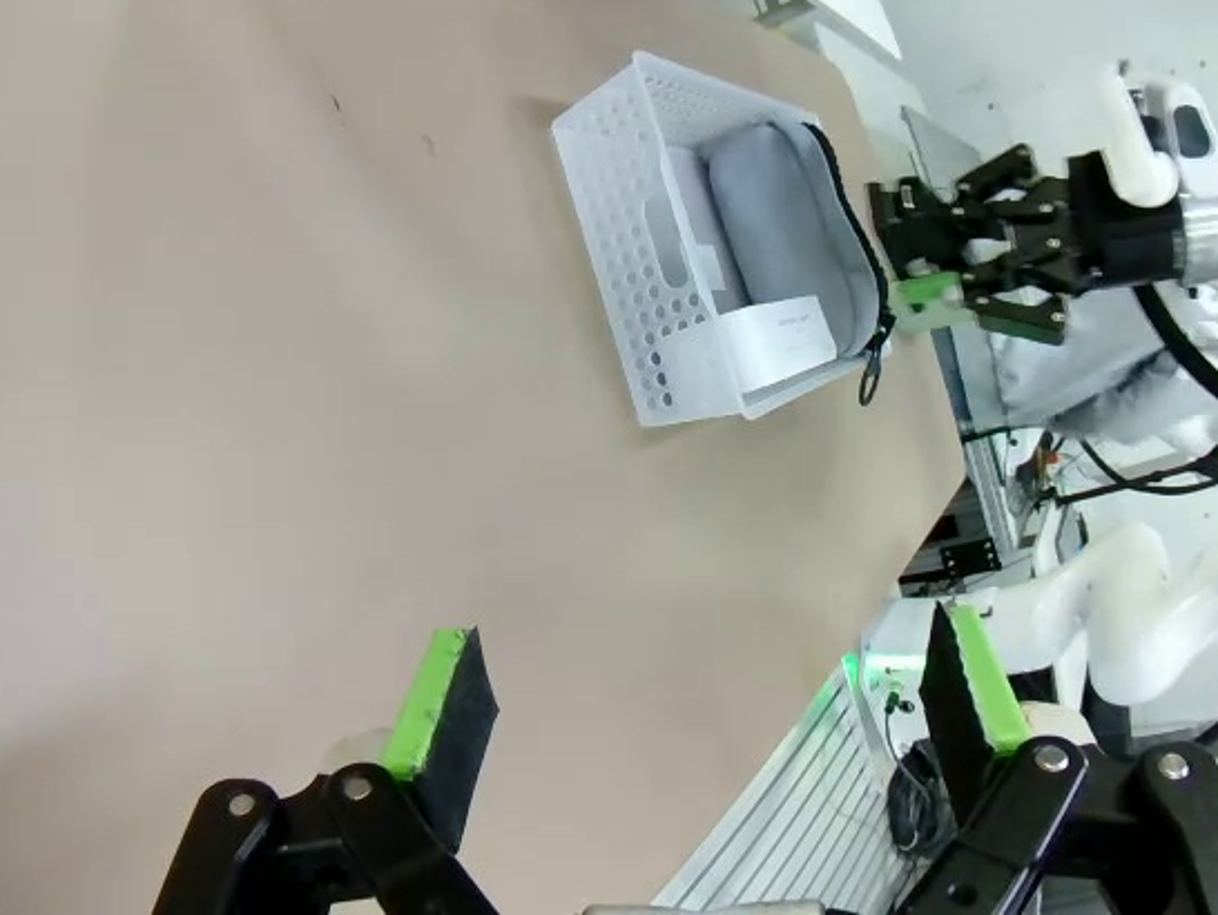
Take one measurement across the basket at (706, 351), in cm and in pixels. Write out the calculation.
Physical size ~ 21.4 cm
Edges: (665, 60), (769, 411)
Size in the image = sqrt((769 - 665)**2 + (411 - 60)**2) = 366 px
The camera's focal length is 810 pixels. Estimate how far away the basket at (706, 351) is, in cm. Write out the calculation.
Distance = focal length * physical size / size in the image = 810 * 21.4 / 366 = 47.4 cm
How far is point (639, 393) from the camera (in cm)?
46.8
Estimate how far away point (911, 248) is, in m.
0.48
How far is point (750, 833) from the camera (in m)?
0.69
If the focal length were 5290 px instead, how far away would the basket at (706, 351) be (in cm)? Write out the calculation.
Distance = focal length * physical size / size in the image = 5290 * 21.4 / 366 = 309.3 cm
